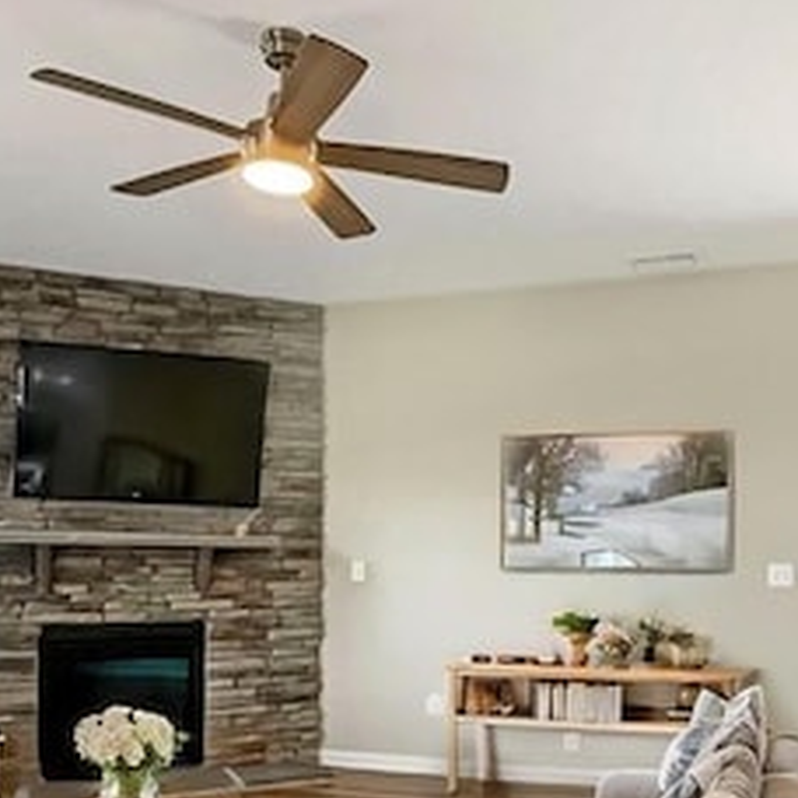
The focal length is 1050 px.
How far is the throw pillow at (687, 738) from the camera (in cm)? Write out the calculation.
Endpoints: (719, 693), (658, 797)
Actual size ≈ 35.9 cm
Size in the image = √((719 - 658)² + (797 - 693)²) = 121 px
Depth = focal length × actual size / size in the image = 1050 × 35.9 / 121 = 311.5 cm
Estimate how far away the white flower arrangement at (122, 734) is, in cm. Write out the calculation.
Endpoints: (72, 740), (183, 735)
Actual size ≈ 33.8 cm
Size in the image = √((183 - 72)² + (740 - 735)²) = 111 px
Depth = focal length × actual size / size in the image = 1050 × 33.8 / 111 = 319.7 cm
